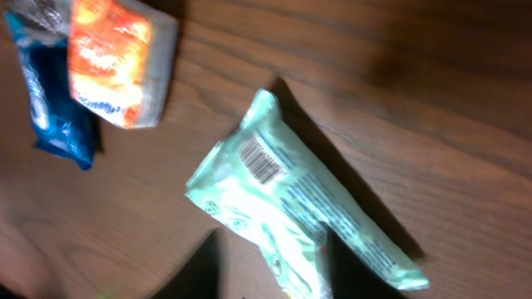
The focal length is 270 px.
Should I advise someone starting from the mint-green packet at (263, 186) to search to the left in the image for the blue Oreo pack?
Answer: yes
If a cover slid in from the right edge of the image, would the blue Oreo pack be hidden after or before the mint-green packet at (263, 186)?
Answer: after
